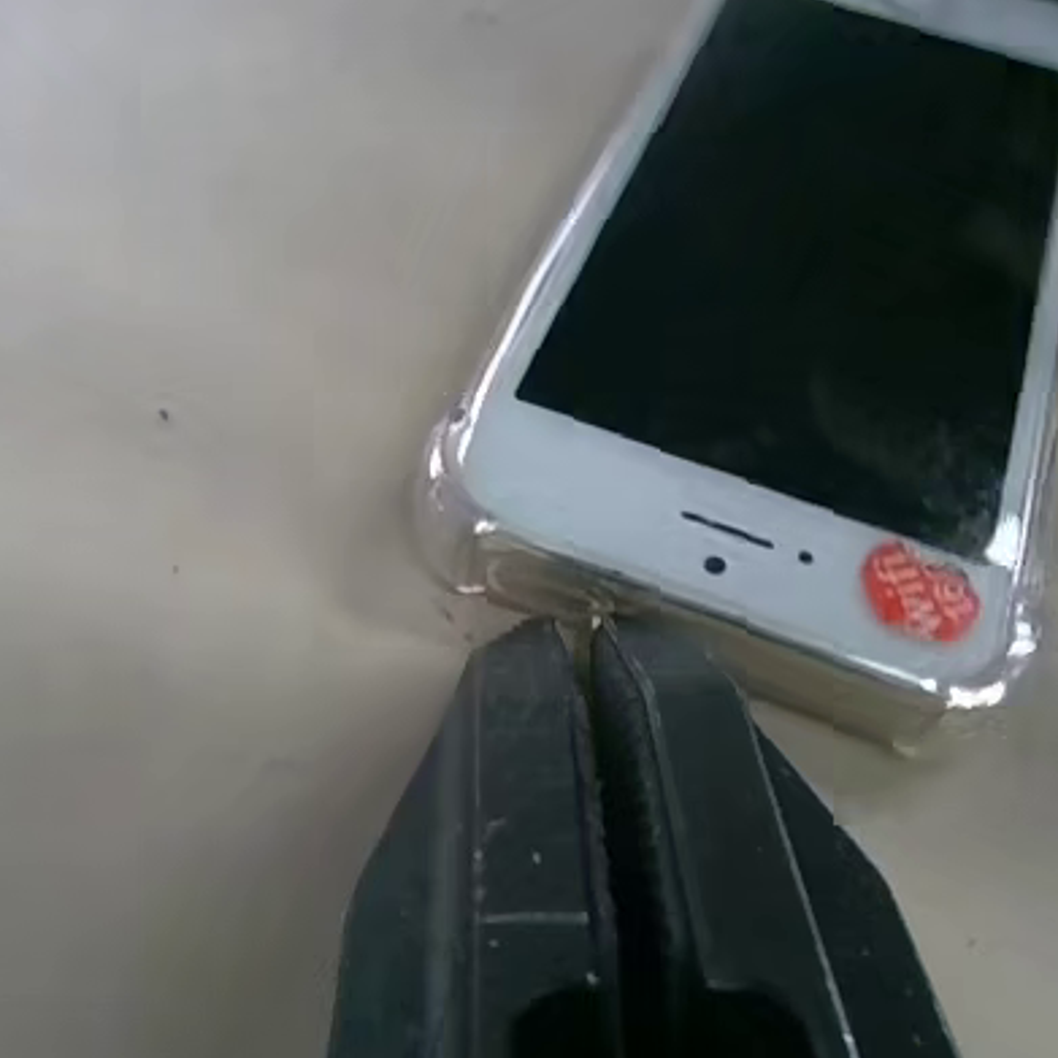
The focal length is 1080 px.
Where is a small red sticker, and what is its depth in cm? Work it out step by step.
Pixel: (924, 585)
Edge pixels: (861, 570), (971, 622)
Size in pixels = sqrt((971 - 861)**2 + (622 - 570)**2) = 122 px
Real size ~ 1.1 cm
Distance = focal length * real size / size in pixels = 1080 * 1.1 / 122 = 9.7 cm
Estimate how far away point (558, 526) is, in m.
0.103
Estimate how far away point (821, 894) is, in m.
0.062
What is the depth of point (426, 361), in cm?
12.3
